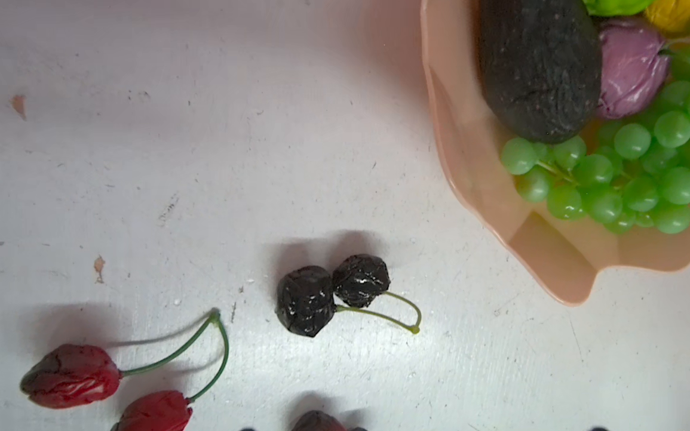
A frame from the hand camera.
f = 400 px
**Question:** Depth reading at the dark avocado at pixel (534, 42)?
**Answer:** 6.5 inches.

**Question:** Kindly provide the distance between the dark avocado at pixel (534, 42) and the point at (41, 1).
**Answer:** 7.5 inches.

**Question:** Which sits further from the lens, the point at (417, 236) or the point at (551, 19)?
**Answer:** The point at (417, 236).

**Question:** Which is the more faraway one, the point at (479, 345) or the point at (11, 177)?
**Answer:** The point at (479, 345).

**Question:** In this picture, how far from the camera is the point at (138, 31)?
**Answer:** 7.1 inches.

